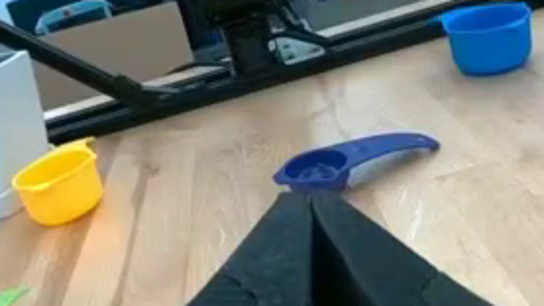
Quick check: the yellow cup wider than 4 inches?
no

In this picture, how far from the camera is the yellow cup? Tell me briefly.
21.7 inches from the camera.

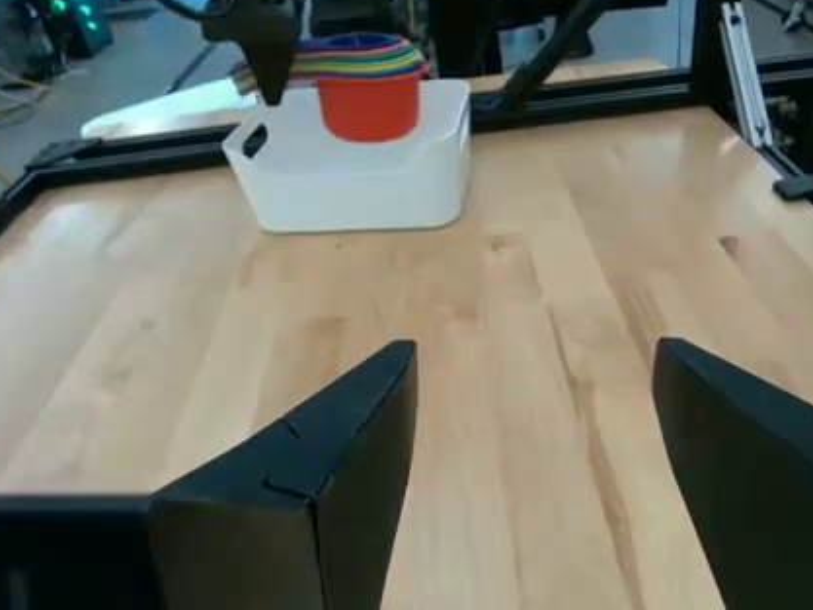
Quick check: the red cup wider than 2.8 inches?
no

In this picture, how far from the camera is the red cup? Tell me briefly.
19.2 inches from the camera.

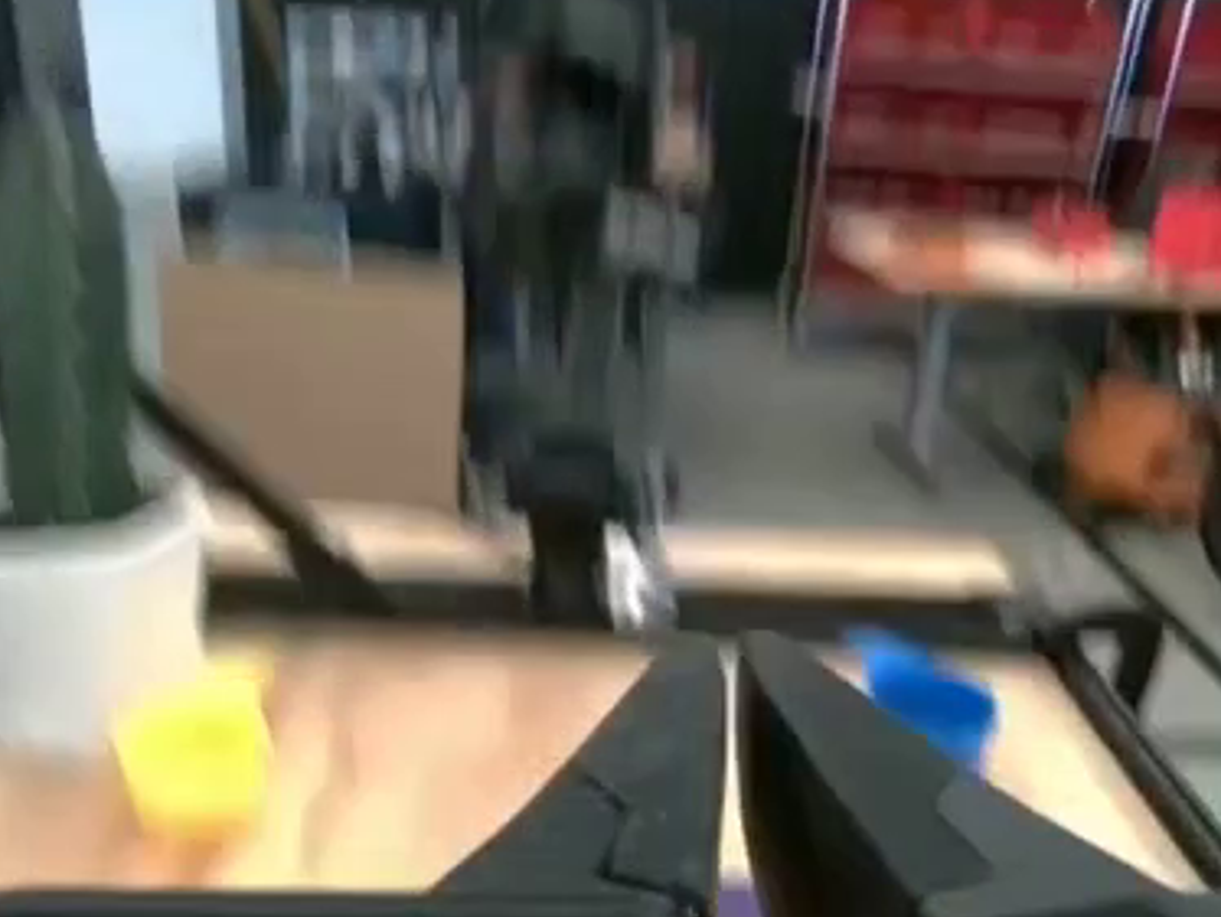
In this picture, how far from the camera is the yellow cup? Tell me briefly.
22.9 inches from the camera.

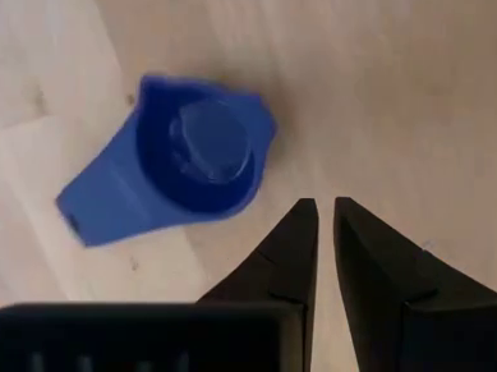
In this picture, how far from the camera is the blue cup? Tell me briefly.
6.3 inches from the camera.

